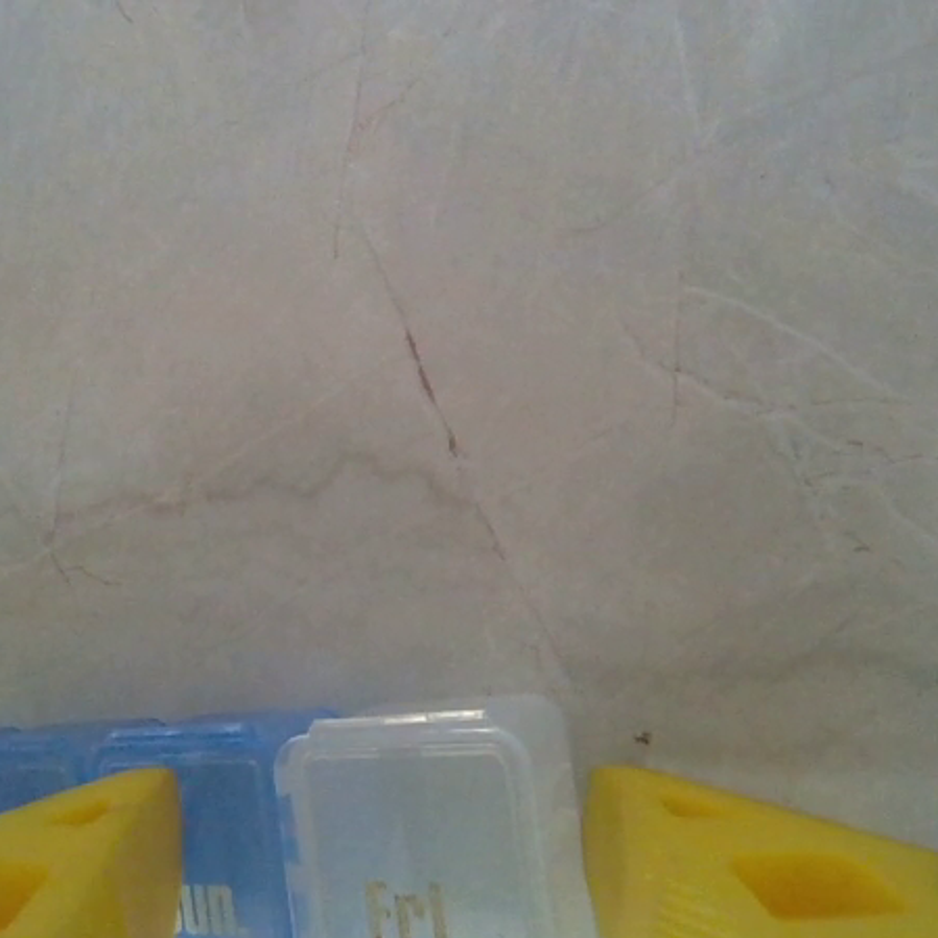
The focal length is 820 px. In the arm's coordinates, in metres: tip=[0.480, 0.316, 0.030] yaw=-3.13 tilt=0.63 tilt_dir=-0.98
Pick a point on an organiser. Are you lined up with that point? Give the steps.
Organiser: at (404, 878)
Spot straight below the gripper: (385, 813)
Error right in the picture ~ 0.004 m
Error up in the picture ~ -0.006 m
Picture right, in the arm's axes = (cos(yaw), sin(yaw)) = (cos(-3.13), sin(-3.13)) = (-1.000, -0.012)
Picture up, in the arm's axes = (-sin(yaw), cos(yaw)) = (0.012, -1.000)
Move = error right * picture right + error up * picture up = 0.004 * (-1.000, -0.012) + (-0.006) * (0.012, -1.000) = (-0.004, 0.006) m
New position = tip + move = (0.480, 0.316) + (-0.004, 0.006) = (0.476, 0.322) m
Length of the move = sqrt((-0.004)**2 + 0.006**2) = 0.007 m
Lined up (within 0.02 m)? 0.007 < 0.02, so yes
